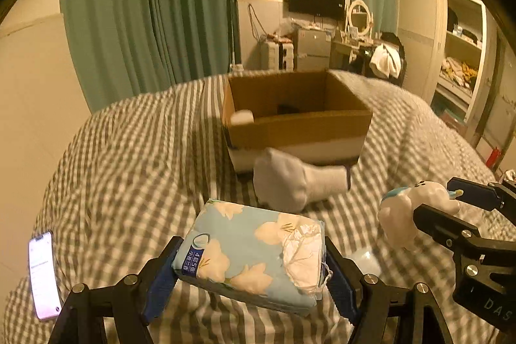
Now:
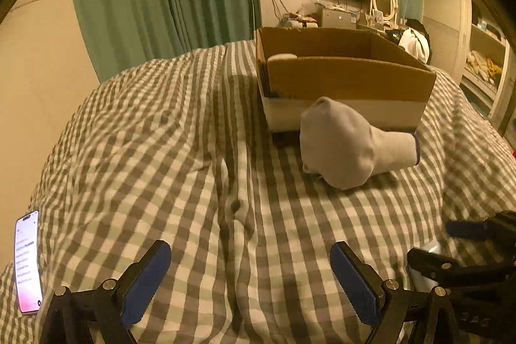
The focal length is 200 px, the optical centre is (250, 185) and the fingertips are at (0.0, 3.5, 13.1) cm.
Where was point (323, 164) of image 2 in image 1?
[270, 198]
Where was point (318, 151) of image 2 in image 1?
[266, 189]
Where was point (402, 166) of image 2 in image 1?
[335, 194]
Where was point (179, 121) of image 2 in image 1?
[167, 163]
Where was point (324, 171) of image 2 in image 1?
[271, 202]
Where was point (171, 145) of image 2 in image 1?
[163, 185]
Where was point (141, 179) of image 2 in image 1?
[147, 212]
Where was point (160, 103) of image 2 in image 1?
[150, 146]
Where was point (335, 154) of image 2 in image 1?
[276, 191]
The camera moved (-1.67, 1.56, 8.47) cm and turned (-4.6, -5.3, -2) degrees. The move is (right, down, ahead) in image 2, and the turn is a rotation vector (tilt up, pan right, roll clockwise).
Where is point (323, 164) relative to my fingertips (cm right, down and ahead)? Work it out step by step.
Match in image 1: (270, 198)
Lens distortion: too large to triangulate
Depth: about 17.1 cm
Right of the camera: about 6.7 cm
Down from the camera: about -1.9 cm
From the fingertips = (right, down, depth) - fingertips = (6.7, -1.9, 17.1) - (0.0, 3.5, 13.1) = (6.7, -5.4, 4.0) cm
Between the fingers? no
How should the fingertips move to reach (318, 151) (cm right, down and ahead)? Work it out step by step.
Match in image 1: (266, 189)
Lens distortion: too large to triangulate
Depth: about 17.0 cm
Right of the camera: about 6.2 cm
Down from the camera: about -3.0 cm
From the fingertips = (right, down, depth) - fingertips = (6.2, -3.0, 17.0) - (0.0, 3.5, 13.1) = (6.2, -6.5, 3.9) cm
Between the fingers? no
